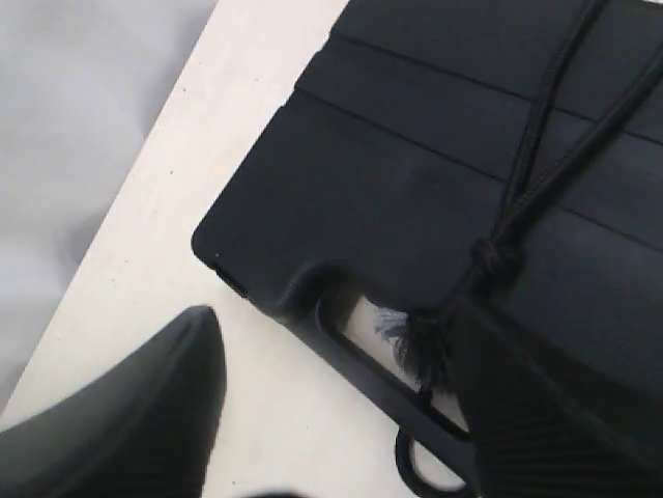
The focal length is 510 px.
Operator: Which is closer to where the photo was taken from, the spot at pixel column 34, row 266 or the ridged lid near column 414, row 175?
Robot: The ridged lid near column 414, row 175
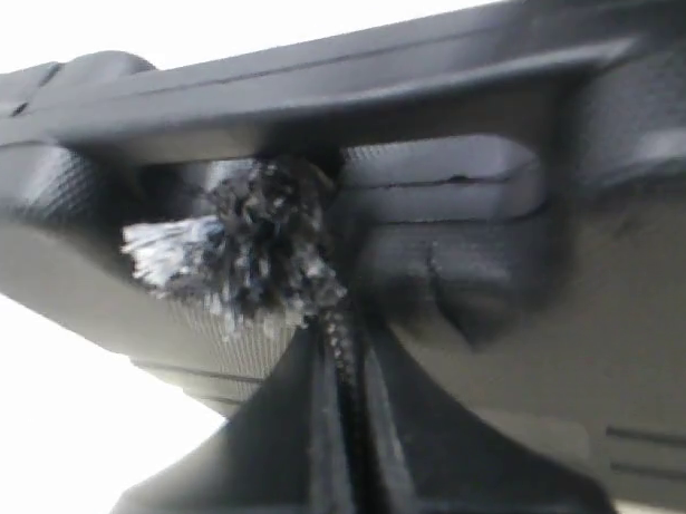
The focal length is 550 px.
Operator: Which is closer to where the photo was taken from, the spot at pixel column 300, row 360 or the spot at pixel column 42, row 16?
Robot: The spot at pixel column 300, row 360
